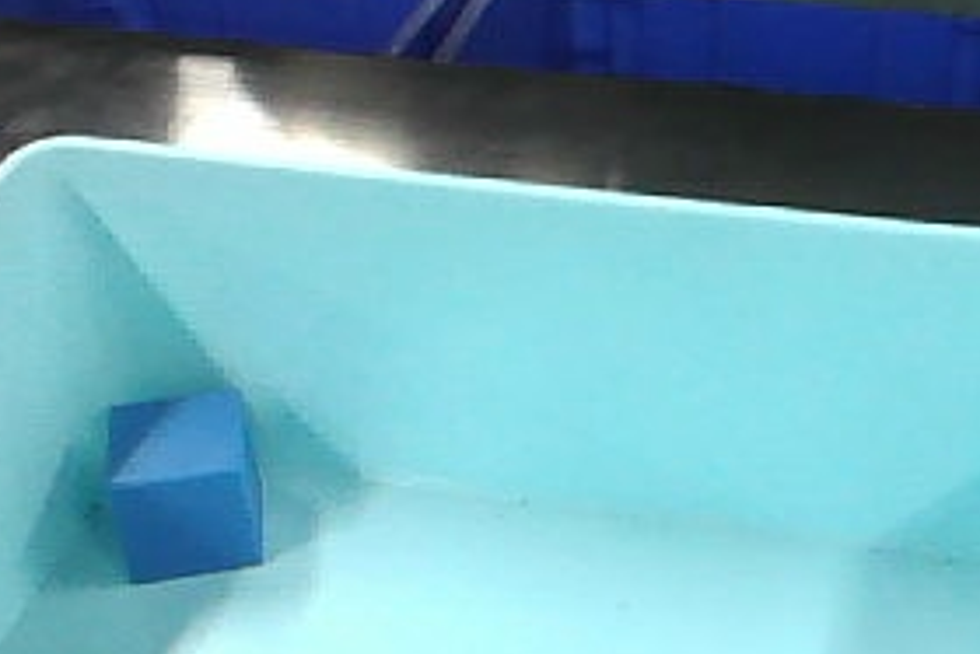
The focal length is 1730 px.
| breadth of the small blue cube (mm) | 36 |
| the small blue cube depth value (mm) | 440 |
